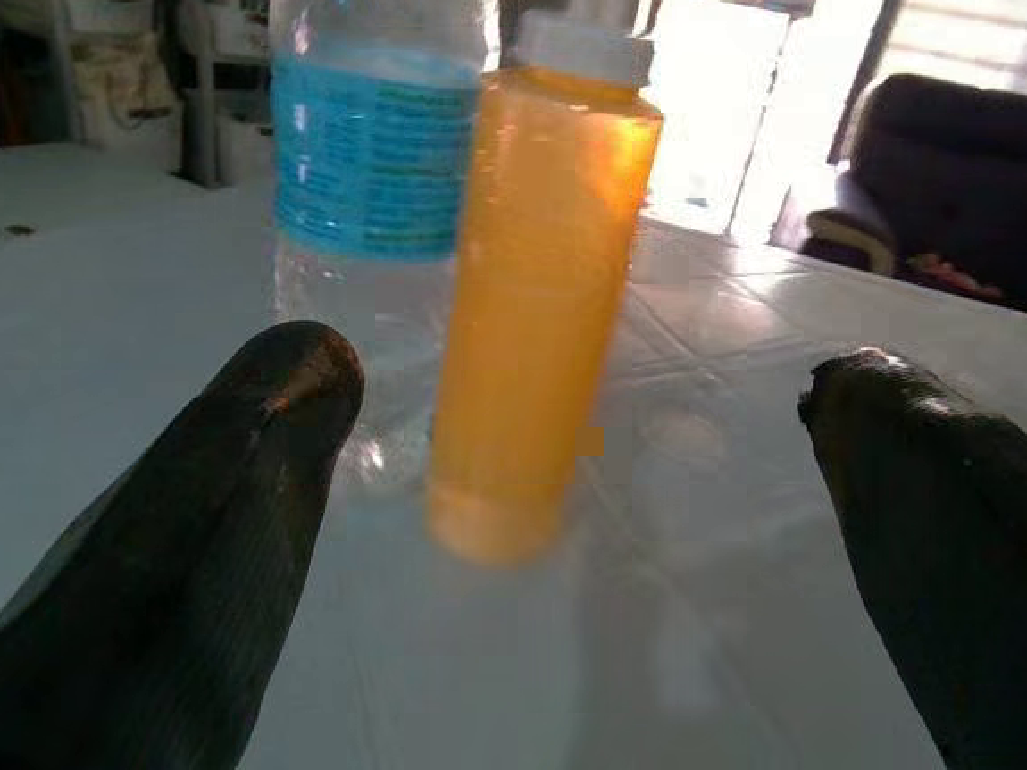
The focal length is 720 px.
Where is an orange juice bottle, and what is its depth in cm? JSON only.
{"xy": [567, 134], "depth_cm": 16.6}
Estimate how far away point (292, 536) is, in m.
0.078
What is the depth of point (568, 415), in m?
0.209
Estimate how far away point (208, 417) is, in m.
0.070
